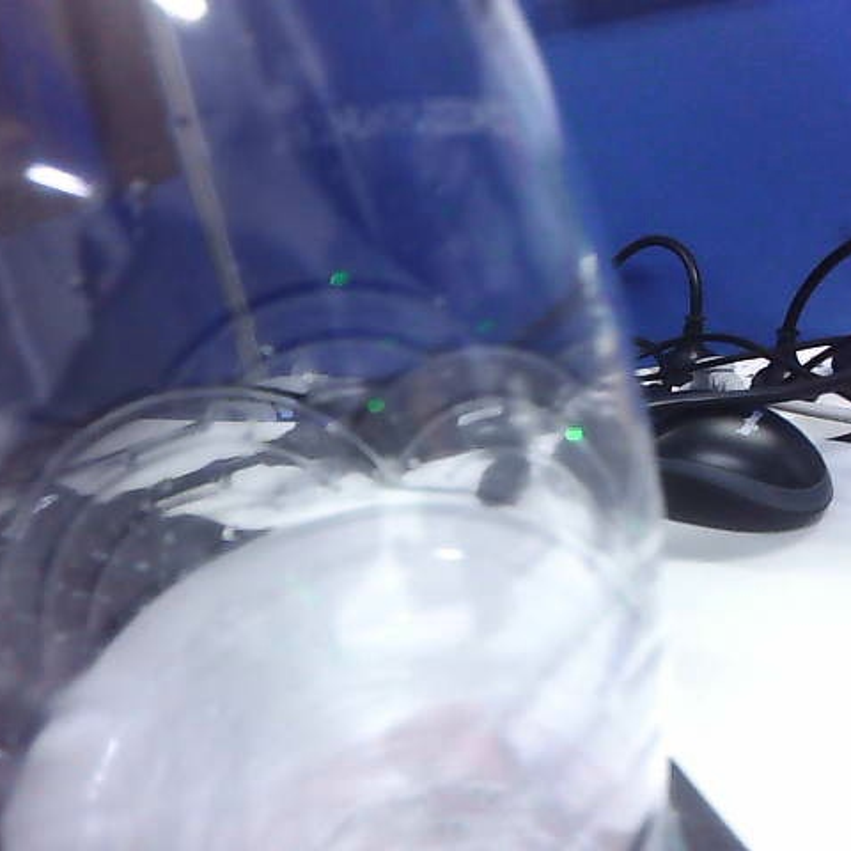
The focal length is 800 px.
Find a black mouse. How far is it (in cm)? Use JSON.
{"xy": [740, 470], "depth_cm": 27.8}
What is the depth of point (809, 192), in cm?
43.8
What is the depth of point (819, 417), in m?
0.369
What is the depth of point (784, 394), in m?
0.292
